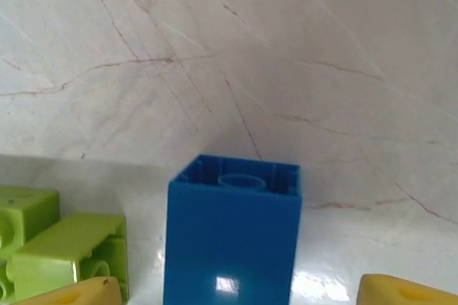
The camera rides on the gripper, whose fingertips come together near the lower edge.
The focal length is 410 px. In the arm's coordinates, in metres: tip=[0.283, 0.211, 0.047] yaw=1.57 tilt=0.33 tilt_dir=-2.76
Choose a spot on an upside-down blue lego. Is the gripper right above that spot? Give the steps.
Upside-down blue lego: at (233, 247)
Spot straight below the gripper: (240, 287)
Gap right in the picture ≈ 0.000 m
Gap up in the picture ≈ 0.012 m
Picture right, in the arm's axes = (cos(yaw), sin(yaw)) = (cos(1.57), sin(1.57)) = (0.001, 1.000)
Picture up, in the arm's axes = (-sin(yaw), cos(yaw)) = (-1.000, 0.001)
Move = gap right * picture right + gap up * picture up = 0.000 * (0.001, 1.000) + 0.012 * (-1.000, 0.001) = (-0.012, 0.000) m
New position = tip + move = (0.283, 0.211) + (-0.012, 0.000) = (0.271, 0.211) m
Length of the move = sqrt((-0.012)^2 + 0.000^2) = 0.012 m
Lined up (within 0.02 m)? 0.012 < 0.02, so yes
